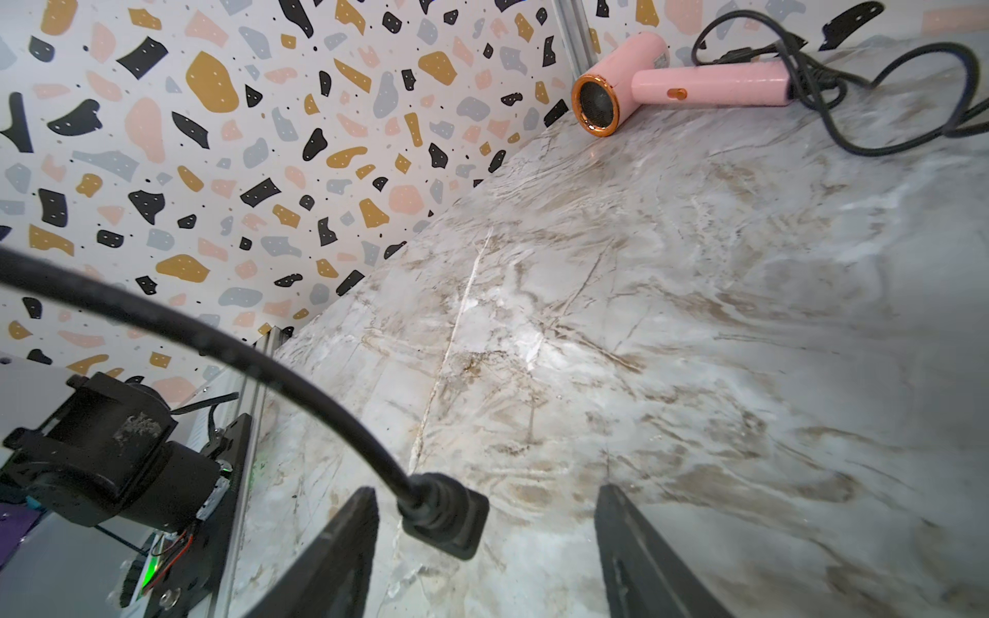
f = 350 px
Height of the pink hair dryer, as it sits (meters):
0.066
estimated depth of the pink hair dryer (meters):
0.417
